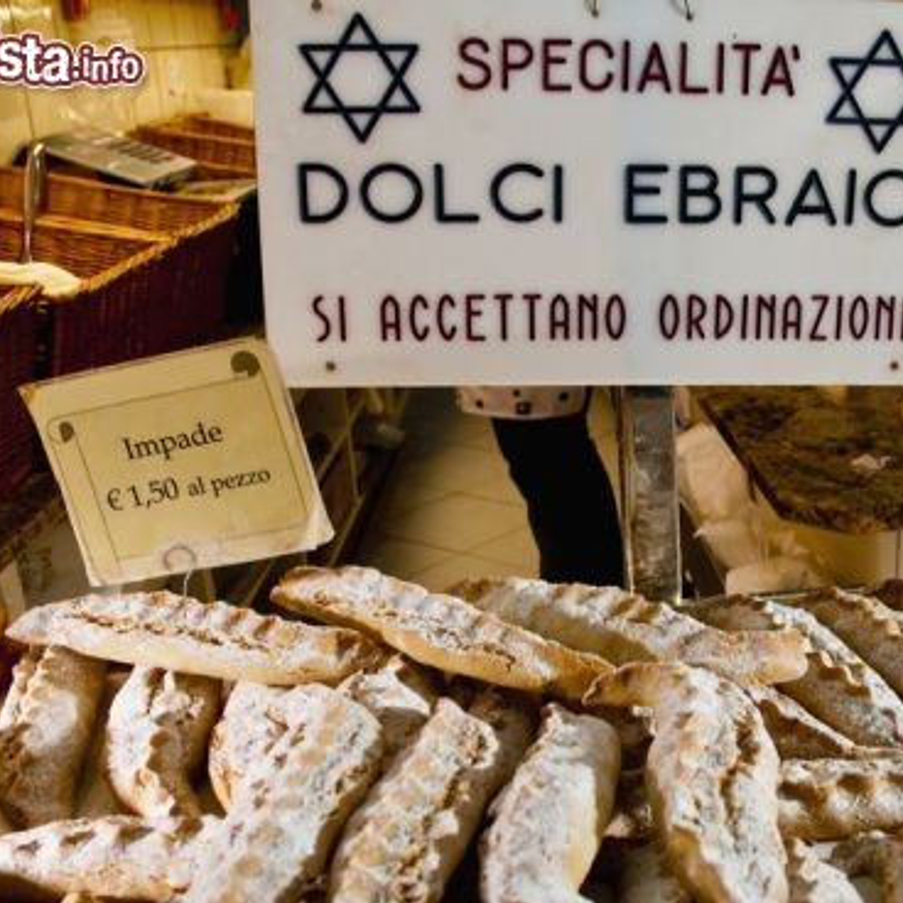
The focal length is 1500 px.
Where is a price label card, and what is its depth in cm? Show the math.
Location: (180, 462)
Opposite edges: (42, 440), (320, 491)
Apparent size = √((320 − 42)² + (491 − 440)²) = 283 px
Physical size ≈ 11.0 cm
Distance from the camera = focal length × physical size / apparent size = 1500 × 11.0 / 283 = 58.3 cm
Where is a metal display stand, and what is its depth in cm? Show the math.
Location: (649, 491)
Opposite edges: (644, 388), (656, 599)
Apparent size = √((656 − 644)² + (599 − 388)²) = 211 px
Physical size ≈ 8.9 cm
Distance from the camera = focal length × physical size / apparent size = 1500 × 8.9 / 211 = 63.3 cm
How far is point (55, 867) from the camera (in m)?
0.493
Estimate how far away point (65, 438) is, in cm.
57.7
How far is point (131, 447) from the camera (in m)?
0.584
